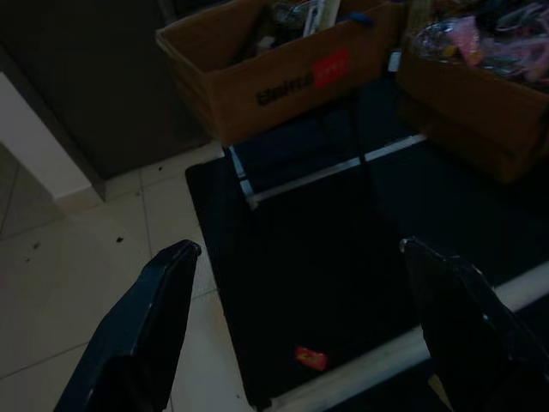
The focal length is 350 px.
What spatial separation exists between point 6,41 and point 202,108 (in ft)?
2.454

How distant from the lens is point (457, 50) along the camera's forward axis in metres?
0.970

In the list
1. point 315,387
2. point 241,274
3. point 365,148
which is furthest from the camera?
point 365,148

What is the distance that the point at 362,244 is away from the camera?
100.8cm

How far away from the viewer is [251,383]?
817mm

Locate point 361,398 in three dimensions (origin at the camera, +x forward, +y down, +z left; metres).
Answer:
(0.760, 0.423, -0.180)

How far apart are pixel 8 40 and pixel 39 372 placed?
0.954 metres

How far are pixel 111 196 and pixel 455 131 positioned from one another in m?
1.242

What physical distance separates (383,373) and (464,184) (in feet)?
2.097

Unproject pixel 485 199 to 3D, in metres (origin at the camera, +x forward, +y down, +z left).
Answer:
(1.036, -0.016, -0.613)

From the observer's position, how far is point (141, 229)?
3.923 ft

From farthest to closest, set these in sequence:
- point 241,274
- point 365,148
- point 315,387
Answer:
point 365,148 > point 241,274 > point 315,387

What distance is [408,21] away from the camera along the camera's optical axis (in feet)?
4.517

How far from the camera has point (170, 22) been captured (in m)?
1.132

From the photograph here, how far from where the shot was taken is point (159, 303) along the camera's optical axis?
0.074m

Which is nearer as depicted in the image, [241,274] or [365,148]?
[241,274]

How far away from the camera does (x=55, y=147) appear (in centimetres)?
117.4

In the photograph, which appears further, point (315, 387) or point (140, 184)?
point (140, 184)

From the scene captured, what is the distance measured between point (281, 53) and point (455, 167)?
74.7cm

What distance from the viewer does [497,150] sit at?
100.5 cm

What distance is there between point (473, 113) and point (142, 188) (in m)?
1.144

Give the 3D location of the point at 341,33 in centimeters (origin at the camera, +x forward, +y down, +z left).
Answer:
(72.8, -35.9, -13.1)

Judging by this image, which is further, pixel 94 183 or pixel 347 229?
pixel 94 183
